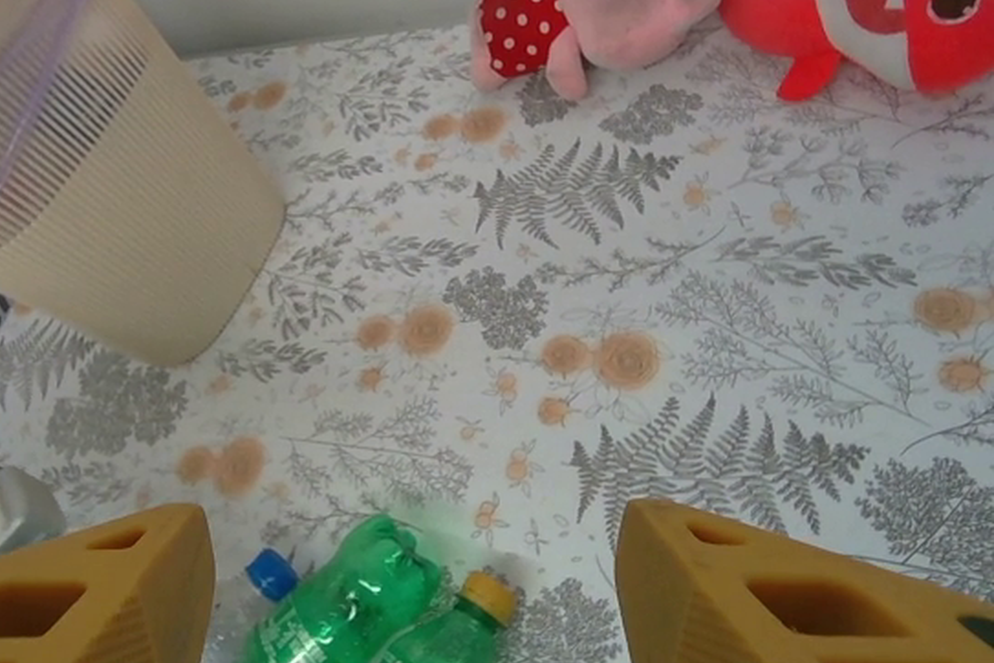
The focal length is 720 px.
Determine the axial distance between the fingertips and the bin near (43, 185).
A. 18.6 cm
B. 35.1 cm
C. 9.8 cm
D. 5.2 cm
B

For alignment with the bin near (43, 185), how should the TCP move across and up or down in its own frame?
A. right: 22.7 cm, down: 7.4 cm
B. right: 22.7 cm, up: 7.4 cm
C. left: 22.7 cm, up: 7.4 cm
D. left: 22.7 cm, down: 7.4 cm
D

